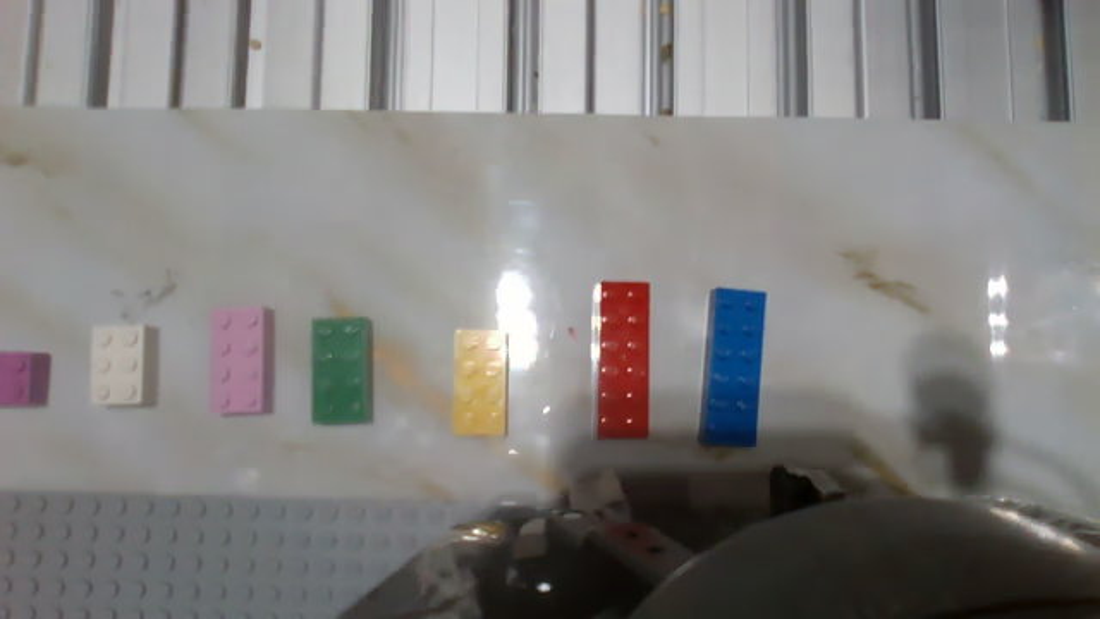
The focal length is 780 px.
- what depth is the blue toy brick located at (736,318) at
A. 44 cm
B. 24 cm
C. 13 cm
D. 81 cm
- B
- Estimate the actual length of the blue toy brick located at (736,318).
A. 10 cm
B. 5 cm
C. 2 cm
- B
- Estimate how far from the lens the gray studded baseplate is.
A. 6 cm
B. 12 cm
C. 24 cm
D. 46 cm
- C
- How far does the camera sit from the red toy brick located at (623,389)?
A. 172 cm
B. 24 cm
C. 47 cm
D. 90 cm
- B
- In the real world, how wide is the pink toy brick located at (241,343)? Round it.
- 2 cm
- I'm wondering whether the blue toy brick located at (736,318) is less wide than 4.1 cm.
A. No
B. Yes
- B
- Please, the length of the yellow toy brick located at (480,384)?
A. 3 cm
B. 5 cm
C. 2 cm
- A
